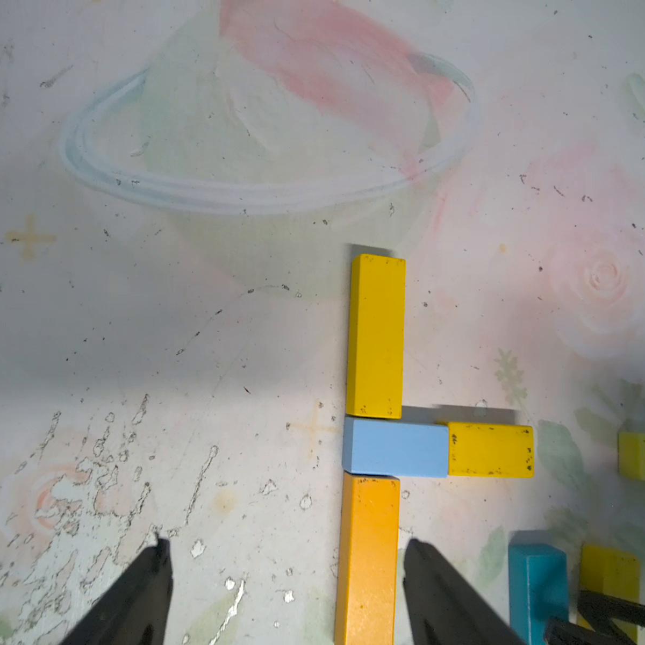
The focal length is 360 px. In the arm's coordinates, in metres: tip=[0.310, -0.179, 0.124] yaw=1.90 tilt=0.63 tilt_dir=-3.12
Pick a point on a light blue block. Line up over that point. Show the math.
Light blue block: at (393, 449)
Spot straight below the gripper: (245, 463)
Gap right in the picture ≈ 0.082 m
Gap up in the picture ≈ 0.008 m
Picture right, in the arm's axes = (cos(yaw), sin(yaw)) = (cos(1.90), sin(1.90)) = (-0.323, 0.946)
Picture up, in the arm's axes = (-sin(yaw), cos(yaw)) = (-0.946, -0.323)
Move = gap right × picture right + gap up × picture up = 0.082 × (-0.323, 0.946) + 0.008 × (-0.946, -0.323) = (-0.034, 0.075) m
Goal = tip + move = (0.310, -0.179) + (-0.034, 0.075) = (0.276, -0.104) m
Distance to move = √((-0.034)² + 0.075²) = 0.082 m
Lined up to begin with (within 0.02 m)? 0.082 ≥ 0.02, so no
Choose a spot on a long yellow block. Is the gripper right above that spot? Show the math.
Long yellow block: at (375, 294)
Spot straight below the gripper: (245, 463)
Gap right in the picture ≈ 0.073 m
Gap up in the picture ≈ 0.091 m
Picture right, in the arm's axes = (cos(yaw), sin(yaw)) = (cos(1.90), sin(1.90)) = (-0.323, 0.946)
Picture up, in the arm's axes = (-sin(yaw), cos(yaw)) = (-0.946, -0.323)
Move = gap right × picture right + gap up × picture up = 0.073 × (-0.323, 0.946) + 0.091 × (-0.946, -0.323) = (-0.110, 0.040) m
Goal = tip + move = (0.310, -0.179) + (-0.110, 0.040) = (0.200, -0.139) m
Distance to move = √((-0.110)² + 0.040²) = 0.117 m
Lined up (within 0.02 m)? 0.117 ≥ 0.02, so no
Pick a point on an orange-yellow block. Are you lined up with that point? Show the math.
Orange-yellow block: at (608, 576)
Spot straight below the gripper: (245, 463)
Gap right in the picture ≈ 0.225 m
Gap up in the picture ≈ -0.068 m
Picture right, in the arm's axes = (cos(yaw), sin(yaw)) = (cos(1.90), sin(1.90)) = (-0.323, 0.946)
Picture up, in the arm's axes = (-sin(yaw), cos(yaw)) = (-0.946, -0.323)
Move = gap right × picture right + gap up × picture up = 0.225 × (-0.323, 0.946) + (-0.068) × (-0.946, -0.323) = (-0.008, 0.235) m
Goal = tip + move = (0.310, -0.179) + (-0.008, 0.235) = (0.302, 0.056) m
Distance to move = √((-0.008)² + 0.235²) = 0.235 m
Lined up (within 0.02 m)? 0.235 ≥ 0.02, so no
